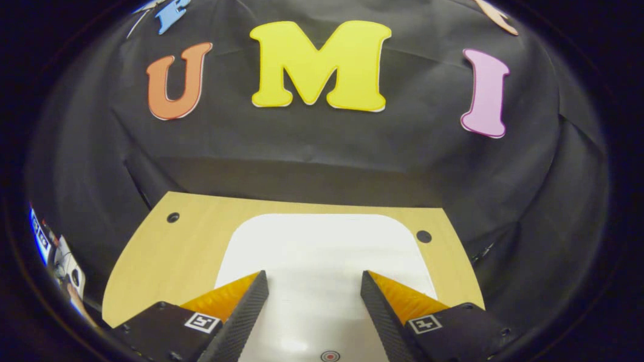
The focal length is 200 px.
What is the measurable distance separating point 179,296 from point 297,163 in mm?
559

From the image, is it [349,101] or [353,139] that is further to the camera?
[353,139]

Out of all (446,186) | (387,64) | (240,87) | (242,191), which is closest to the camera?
(387,64)

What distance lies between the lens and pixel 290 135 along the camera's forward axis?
1.740 feet

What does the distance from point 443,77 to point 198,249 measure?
0.866 metres

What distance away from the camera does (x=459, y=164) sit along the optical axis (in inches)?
19.22

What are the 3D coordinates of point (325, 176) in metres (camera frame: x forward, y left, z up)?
(0.595, -0.012, 0.016)

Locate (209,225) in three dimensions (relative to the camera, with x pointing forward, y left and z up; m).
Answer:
(0.541, 0.365, -0.156)

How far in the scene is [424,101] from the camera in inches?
16.18

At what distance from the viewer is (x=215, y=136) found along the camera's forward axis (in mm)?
530

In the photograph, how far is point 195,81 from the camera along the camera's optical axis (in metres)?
0.419

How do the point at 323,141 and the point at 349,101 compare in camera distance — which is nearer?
the point at 349,101

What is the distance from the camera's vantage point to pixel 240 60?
0.399 m

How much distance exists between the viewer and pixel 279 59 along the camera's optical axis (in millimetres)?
402

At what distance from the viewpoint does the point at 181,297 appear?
31.2cm

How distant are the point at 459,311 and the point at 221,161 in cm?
67.8

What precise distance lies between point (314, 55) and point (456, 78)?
372 millimetres

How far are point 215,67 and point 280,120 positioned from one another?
0.286 metres

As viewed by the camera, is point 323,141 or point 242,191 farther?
point 242,191

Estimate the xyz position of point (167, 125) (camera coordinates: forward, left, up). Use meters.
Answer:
(0.496, 0.538, 0.237)

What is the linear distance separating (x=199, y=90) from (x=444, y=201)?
36.01 inches

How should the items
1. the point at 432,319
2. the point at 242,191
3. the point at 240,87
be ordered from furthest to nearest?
1. the point at 242,191
2. the point at 240,87
3. the point at 432,319

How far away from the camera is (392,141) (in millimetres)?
499
